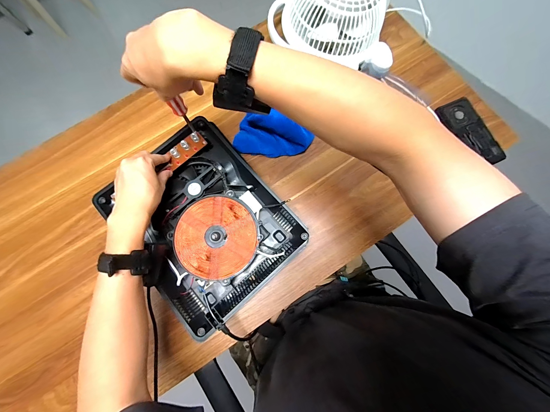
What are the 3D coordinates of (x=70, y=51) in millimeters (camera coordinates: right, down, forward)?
(-1505, -1139, 1706)

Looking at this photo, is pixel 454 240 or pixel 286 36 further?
pixel 286 36

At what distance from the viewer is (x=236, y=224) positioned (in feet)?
1.43

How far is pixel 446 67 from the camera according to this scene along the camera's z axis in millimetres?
565

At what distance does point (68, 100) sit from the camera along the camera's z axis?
6.051ft

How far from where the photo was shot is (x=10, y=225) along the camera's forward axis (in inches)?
19.60

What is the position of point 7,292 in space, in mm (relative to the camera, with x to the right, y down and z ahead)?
(-529, 171, 459)

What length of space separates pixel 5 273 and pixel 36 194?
0.17 m

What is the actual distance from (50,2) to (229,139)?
82.93 inches

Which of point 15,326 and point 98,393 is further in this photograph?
point 15,326

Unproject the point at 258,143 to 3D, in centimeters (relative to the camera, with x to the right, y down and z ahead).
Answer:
(-3.6, -13.6, 50.2)

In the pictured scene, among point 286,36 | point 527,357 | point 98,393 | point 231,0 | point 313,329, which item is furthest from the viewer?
point 231,0

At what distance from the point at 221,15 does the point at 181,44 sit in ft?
7.88

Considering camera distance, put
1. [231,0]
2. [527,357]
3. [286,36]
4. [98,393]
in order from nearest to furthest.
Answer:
[527,357] < [98,393] < [286,36] < [231,0]

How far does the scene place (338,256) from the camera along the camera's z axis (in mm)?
474

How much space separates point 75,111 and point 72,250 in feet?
6.79

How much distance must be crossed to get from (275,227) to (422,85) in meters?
0.53

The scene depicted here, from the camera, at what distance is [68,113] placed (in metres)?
1.89

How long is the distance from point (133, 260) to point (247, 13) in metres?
2.37

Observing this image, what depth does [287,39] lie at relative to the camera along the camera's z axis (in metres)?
0.53

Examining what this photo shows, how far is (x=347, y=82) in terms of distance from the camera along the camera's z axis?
0.21 m

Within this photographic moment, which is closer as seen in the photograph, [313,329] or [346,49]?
[313,329]

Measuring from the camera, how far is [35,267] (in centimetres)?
47.2
